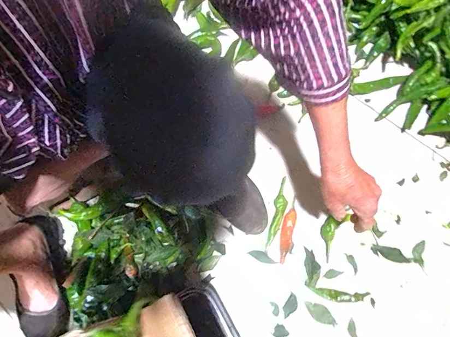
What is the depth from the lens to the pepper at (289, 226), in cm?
61.6
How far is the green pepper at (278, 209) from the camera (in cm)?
62.7
